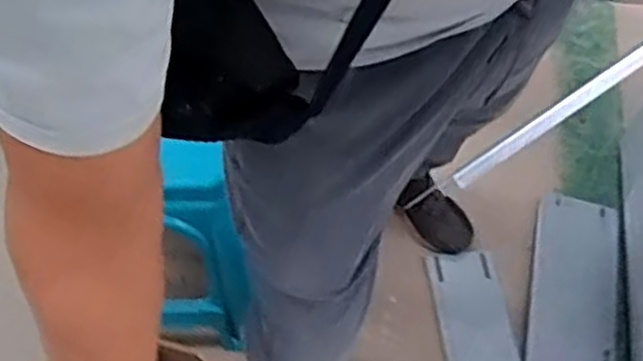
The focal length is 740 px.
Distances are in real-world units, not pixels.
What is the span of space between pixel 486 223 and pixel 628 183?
0.292 m

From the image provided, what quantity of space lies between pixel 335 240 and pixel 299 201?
49mm

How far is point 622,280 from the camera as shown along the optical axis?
1.414m

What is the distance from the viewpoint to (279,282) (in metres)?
0.663

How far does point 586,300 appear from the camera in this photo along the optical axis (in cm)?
140.2

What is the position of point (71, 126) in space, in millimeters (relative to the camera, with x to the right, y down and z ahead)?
(-108, -23, 316)

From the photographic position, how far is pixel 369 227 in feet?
2.199

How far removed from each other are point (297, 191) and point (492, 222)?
915mm

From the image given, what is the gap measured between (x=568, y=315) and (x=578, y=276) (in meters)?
0.091

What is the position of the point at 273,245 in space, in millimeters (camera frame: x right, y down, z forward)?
(-43, 58, 651)

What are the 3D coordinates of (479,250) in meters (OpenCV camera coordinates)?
(0.299, 0.136, 1.438)

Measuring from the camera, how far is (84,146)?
32.7 cm

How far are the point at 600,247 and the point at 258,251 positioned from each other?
3.241 feet

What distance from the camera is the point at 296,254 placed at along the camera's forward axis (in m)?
0.649

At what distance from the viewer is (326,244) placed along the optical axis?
646 millimetres

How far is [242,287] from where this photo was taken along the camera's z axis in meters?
1.171

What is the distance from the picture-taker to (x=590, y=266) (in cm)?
144.6

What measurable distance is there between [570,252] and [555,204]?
10.0 cm
